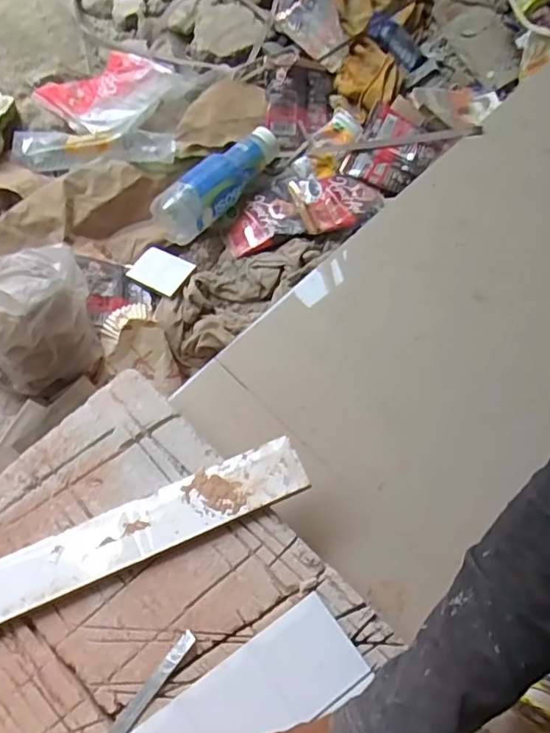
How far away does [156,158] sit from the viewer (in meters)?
0.732

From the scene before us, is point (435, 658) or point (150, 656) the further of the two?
point (150, 656)

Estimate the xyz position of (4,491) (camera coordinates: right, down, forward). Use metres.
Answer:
(-0.231, 0.108, 0.493)

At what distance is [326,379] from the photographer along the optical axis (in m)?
0.585

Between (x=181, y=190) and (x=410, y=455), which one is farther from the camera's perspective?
(x=181, y=190)

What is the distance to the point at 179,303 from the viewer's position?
0.669m

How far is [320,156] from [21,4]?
17.83 inches

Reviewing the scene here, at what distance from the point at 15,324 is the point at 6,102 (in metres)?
0.317

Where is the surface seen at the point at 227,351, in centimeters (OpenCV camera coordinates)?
(-4.9, -1.4, 60.3)

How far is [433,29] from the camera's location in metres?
0.869

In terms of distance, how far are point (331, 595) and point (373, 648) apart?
0.050m

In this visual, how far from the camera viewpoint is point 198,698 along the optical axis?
1.330 ft

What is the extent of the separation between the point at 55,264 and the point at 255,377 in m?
0.241

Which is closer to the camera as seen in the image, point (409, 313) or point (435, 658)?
point (435, 658)

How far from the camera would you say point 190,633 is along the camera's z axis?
431 mm

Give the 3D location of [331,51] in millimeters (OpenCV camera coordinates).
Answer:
(75, -412, 792)

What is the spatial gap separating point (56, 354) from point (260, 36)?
508 mm

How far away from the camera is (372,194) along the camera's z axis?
72.9 cm

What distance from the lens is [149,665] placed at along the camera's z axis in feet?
1.401

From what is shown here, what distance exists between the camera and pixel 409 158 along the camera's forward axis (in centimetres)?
71.9

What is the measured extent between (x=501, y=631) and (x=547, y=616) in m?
0.025

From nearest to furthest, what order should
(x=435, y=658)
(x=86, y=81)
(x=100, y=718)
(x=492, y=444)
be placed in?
(x=435, y=658), (x=100, y=718), (x=492, y=444), (x=86, y=81)

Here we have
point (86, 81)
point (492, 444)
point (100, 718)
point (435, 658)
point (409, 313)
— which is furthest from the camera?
point (86, 81)
